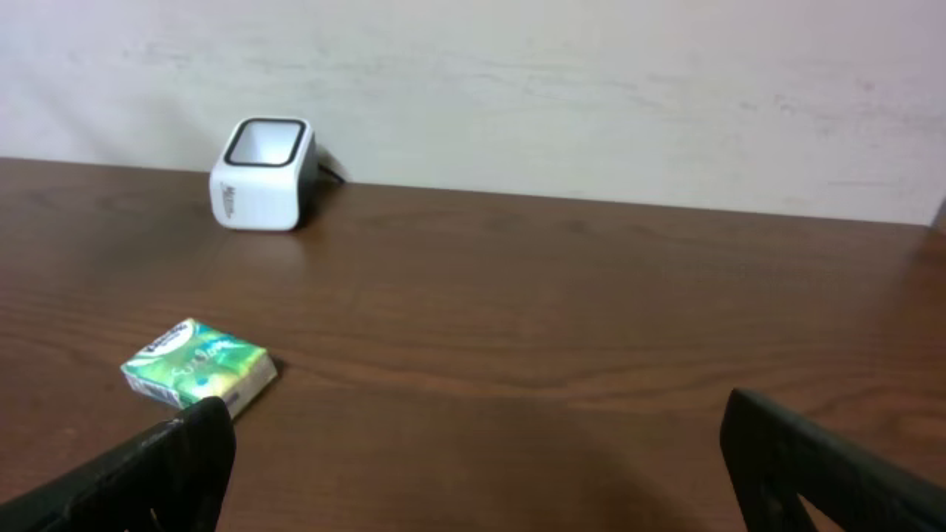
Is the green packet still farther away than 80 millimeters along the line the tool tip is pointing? Yes.
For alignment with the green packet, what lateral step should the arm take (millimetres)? 164 millimeters left to line up with the green packet.
